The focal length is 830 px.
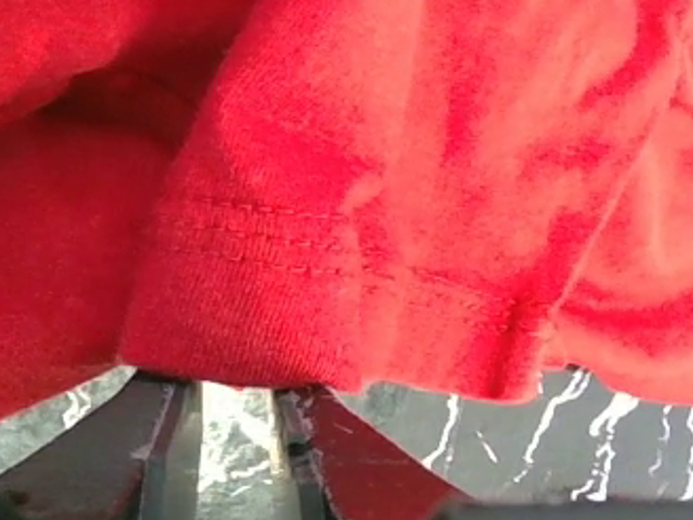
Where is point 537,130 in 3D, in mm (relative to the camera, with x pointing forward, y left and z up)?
(199, -44, 30)

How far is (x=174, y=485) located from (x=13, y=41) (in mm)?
78

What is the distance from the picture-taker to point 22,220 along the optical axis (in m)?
0.138

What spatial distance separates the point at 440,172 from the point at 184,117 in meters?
0.058

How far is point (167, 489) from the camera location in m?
0.103

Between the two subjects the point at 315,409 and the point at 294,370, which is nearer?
the point at 315,409

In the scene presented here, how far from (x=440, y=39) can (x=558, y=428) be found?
0.144 meters

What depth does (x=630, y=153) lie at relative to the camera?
213 mm

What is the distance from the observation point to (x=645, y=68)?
0.699ft

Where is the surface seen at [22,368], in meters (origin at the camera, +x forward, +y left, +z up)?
(0.137, 0.056, -0.019)

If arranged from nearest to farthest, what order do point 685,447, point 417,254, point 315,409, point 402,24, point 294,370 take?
1. point 315,409
2. point 294,370
3. point 402,24
4. point 417,254
5. point 685,447

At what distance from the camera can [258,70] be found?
13.4 cm

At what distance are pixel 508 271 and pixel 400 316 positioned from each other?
3.2 cm

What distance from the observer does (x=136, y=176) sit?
148 mm

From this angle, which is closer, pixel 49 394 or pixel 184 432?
pixel 184 432

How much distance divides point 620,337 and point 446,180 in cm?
9.9

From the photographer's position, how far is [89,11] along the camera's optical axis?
0.139 meters

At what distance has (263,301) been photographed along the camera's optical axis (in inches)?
5.08

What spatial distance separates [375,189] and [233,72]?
32mm

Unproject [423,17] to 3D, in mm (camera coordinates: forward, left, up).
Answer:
(171, -15, 50)

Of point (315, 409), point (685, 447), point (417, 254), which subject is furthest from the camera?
point (685, 447)

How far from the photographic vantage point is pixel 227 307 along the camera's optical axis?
128 mm

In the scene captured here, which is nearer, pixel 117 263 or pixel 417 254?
pixel 117 263
